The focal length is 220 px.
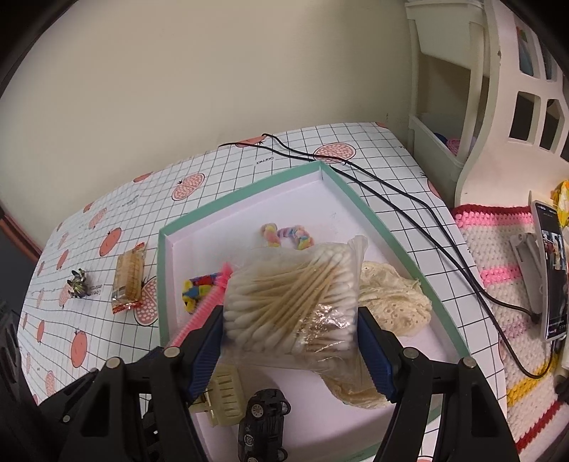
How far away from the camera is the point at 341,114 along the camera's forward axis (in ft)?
1.30

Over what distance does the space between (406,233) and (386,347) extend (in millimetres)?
171

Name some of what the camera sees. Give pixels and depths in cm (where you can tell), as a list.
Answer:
- curler (206,309)
- black toy car (263,423): 11.4 cm
- tray (242,192): 25.9 cm
- cream lace cloth (391,298)

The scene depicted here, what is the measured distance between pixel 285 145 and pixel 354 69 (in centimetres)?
22.5

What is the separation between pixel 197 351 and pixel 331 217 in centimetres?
20.1

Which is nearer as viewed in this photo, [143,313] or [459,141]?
[143,313]

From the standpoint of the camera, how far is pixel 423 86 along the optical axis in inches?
11.84

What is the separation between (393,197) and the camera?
0.800 ft

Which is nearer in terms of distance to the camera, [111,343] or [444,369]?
[444,369]

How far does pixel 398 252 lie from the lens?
0.18 m

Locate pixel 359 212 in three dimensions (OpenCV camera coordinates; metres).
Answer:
(0.075, -0.040, 0.220)

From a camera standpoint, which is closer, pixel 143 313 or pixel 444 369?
pixel 444 369

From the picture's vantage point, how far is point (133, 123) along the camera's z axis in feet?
1.18

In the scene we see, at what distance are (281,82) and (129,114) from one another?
361 millimetres

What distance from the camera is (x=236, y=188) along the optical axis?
0.31m

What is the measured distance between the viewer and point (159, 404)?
45 mm

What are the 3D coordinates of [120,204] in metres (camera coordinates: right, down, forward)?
(-0.391, -0.107, 0.393)

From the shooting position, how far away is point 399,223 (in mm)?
221
